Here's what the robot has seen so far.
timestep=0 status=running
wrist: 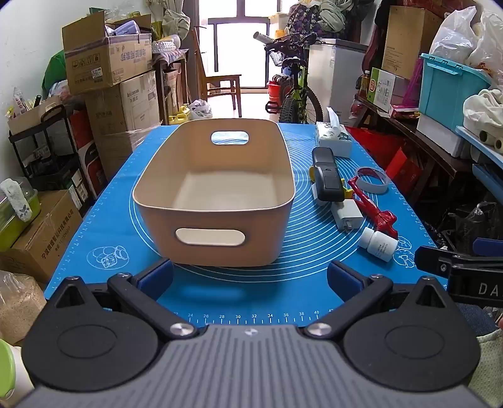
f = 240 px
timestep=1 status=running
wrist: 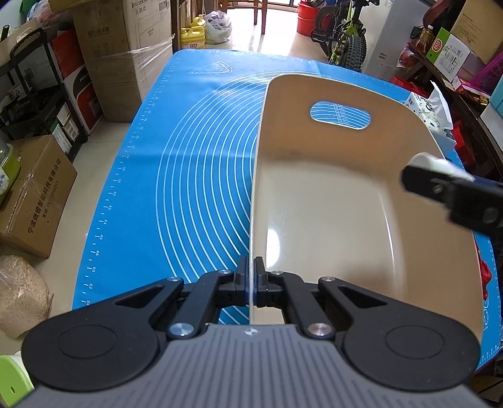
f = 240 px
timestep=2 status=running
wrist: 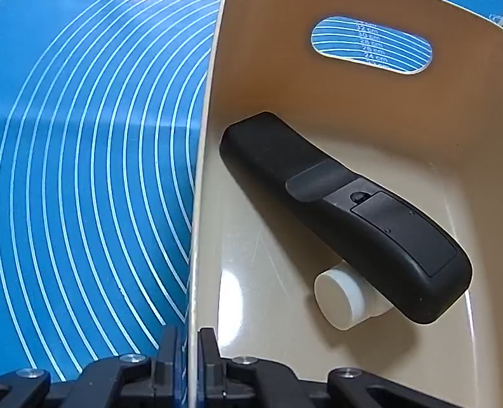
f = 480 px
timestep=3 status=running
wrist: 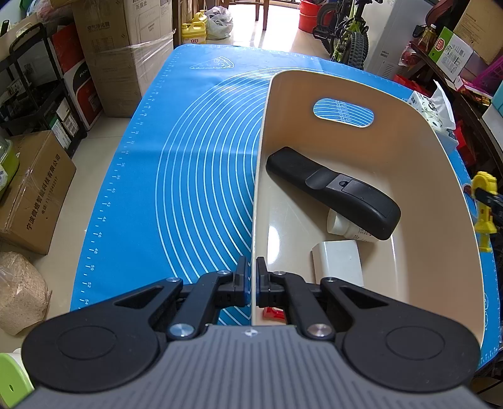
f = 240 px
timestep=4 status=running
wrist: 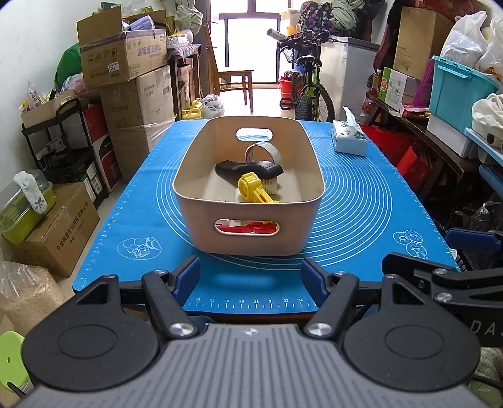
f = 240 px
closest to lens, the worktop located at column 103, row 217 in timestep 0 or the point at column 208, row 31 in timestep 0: The worktop located at column 103, row 217 in timestep 0
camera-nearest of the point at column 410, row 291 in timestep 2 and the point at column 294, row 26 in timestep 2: The point at column 410, row 291 in timestep 2
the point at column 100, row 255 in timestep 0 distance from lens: 32.9 centimeters
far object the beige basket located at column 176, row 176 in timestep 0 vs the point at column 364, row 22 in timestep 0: The point at column 364, row 22 in timestep 0
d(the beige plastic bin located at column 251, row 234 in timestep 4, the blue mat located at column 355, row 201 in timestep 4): 26.4 centimeters
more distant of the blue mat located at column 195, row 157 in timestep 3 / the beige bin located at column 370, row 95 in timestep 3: The blue mat
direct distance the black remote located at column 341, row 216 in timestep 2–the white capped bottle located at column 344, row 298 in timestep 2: 4.2 centimeters
